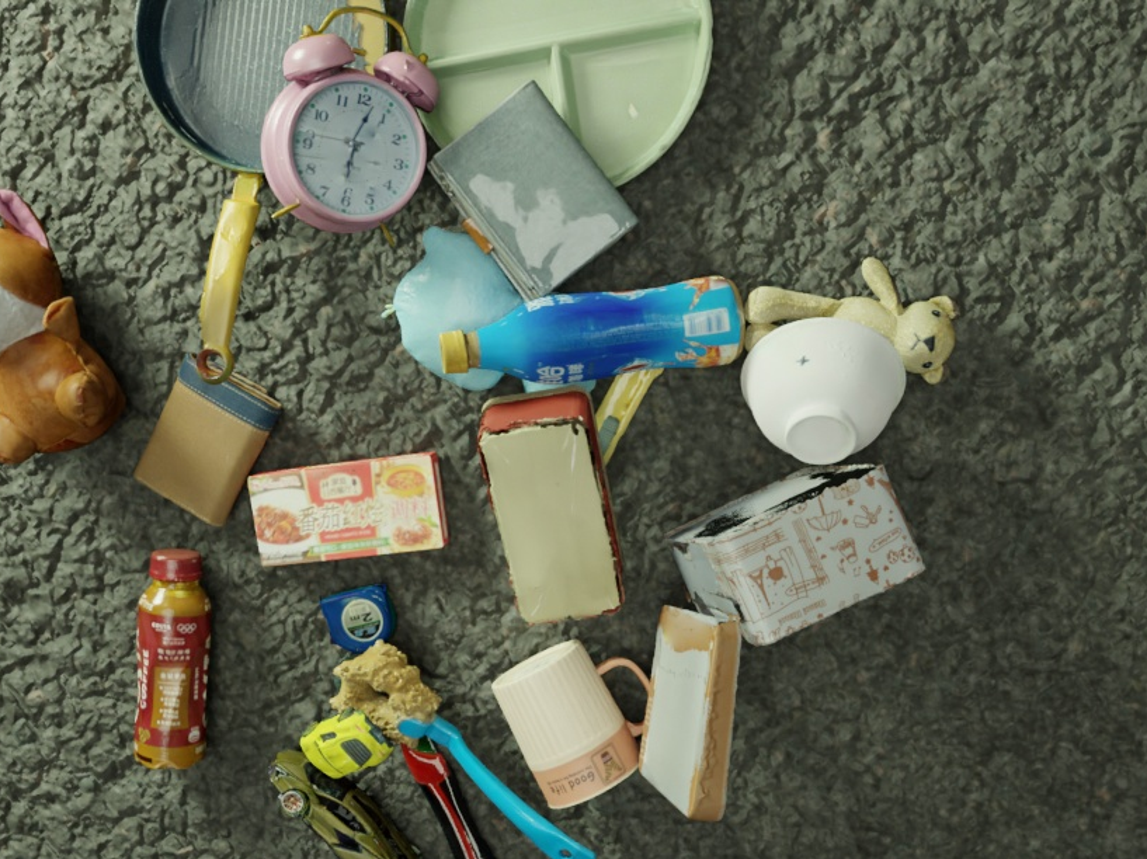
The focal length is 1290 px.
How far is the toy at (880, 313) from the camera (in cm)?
93.9
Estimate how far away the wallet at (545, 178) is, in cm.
94.4
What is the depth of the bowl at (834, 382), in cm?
92.2
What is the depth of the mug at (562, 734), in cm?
100.3
